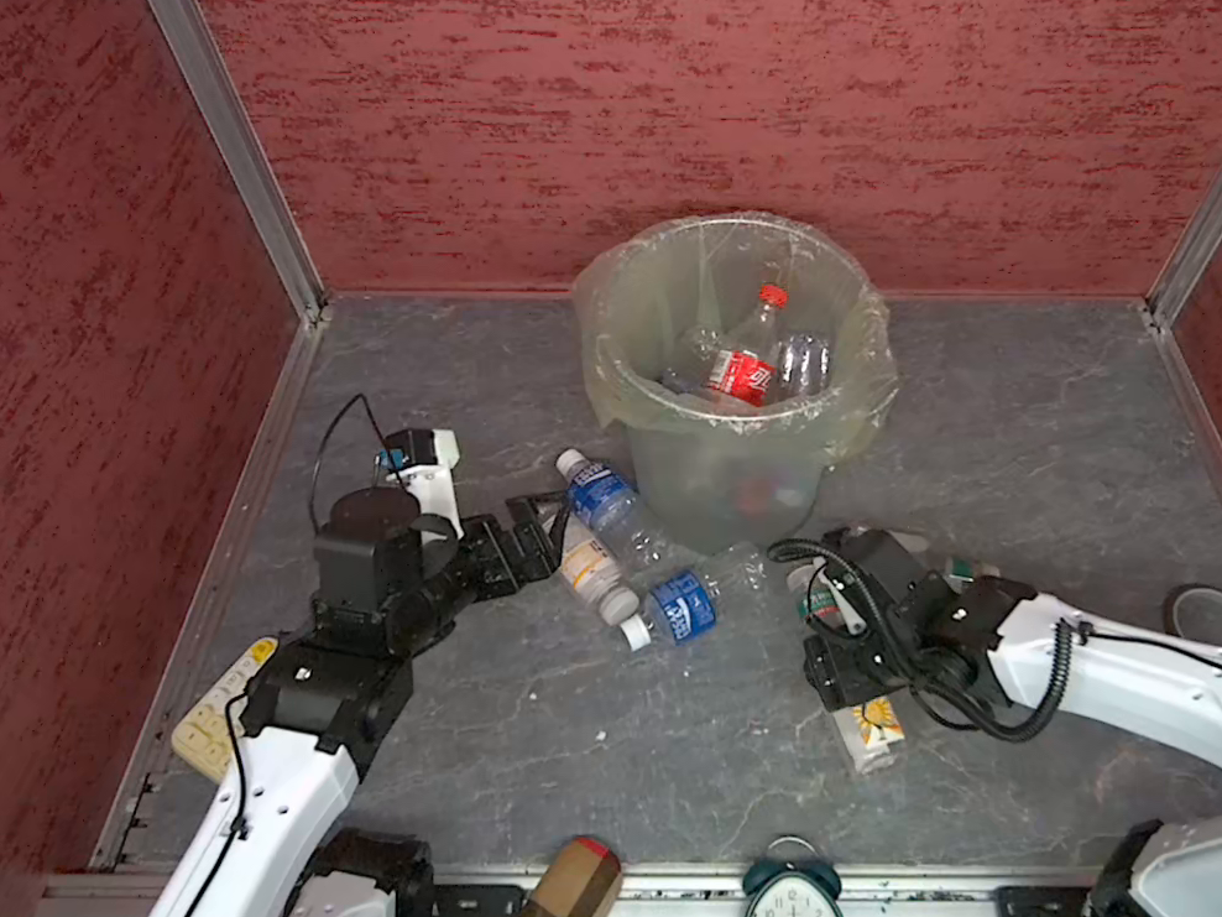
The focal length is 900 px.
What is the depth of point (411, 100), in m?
1.036
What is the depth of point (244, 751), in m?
0.517
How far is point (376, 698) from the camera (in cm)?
55.7
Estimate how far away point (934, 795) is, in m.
0.835
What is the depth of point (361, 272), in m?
1.259
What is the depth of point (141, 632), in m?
0.915
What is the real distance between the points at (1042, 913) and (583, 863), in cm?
39.5
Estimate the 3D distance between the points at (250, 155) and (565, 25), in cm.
42.8
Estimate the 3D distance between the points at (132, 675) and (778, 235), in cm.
79.3
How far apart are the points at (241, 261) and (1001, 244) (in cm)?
97.6
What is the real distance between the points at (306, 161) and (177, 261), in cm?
21.2
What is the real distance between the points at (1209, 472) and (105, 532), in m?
1.207
